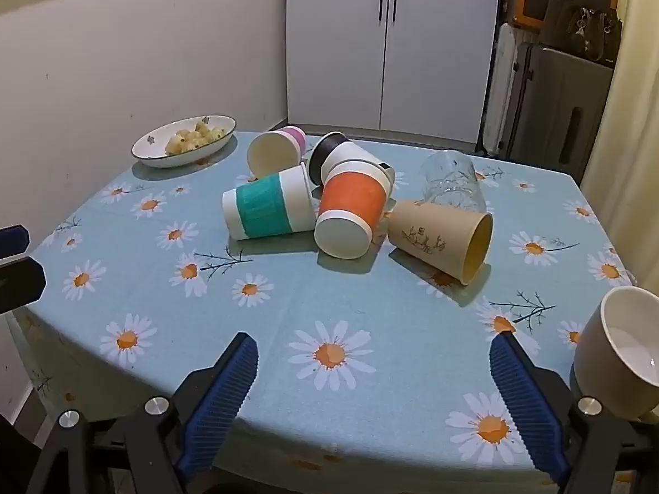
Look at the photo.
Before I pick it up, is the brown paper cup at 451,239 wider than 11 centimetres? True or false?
false
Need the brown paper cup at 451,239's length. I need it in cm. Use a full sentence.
The longest visible dimension of the brown paper cup at 451,239 is 10.3 centimetres.
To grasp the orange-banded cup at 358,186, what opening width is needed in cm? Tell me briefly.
The orange-banded cup at 358,186 is roughly 6.1 centimetres across.
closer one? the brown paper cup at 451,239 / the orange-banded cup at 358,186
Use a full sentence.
Of the orange-banded cup at 358,186 and the brown paper cup at 451,239, the one nearer the lens is the brown paper cup.
